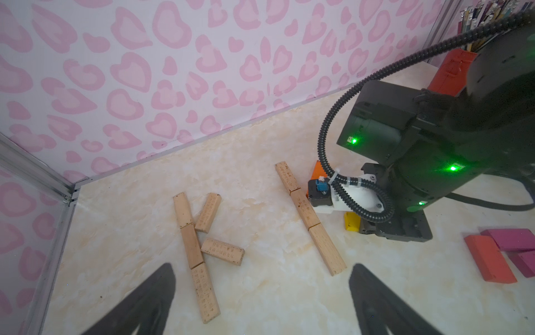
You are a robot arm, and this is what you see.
Input: how far to the red block near [483, 253] from the fingertips
Output: 39.3 centimetres
Input: Fingertips to the yellow block near [354, 228]: how far?
Output: 28.2 centimetres
Input: Q: how far are the fingertips from the wooden block near [229, 253]?
Output: 25.2 centimetres
